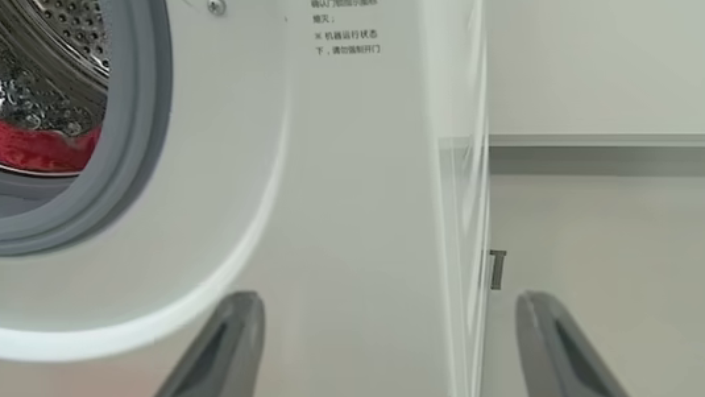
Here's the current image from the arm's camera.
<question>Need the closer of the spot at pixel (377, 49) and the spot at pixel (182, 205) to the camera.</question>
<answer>the spot at pixel (377, 49)</answer>
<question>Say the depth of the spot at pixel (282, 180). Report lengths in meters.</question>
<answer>roughly 0.317 metres</answer>
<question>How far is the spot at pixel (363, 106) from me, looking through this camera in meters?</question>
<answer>roughly 0.292 metres</answer>
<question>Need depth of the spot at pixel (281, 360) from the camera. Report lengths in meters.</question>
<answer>roughly 0.381 metres</answer>
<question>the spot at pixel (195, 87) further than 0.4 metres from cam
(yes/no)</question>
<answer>no</answer>
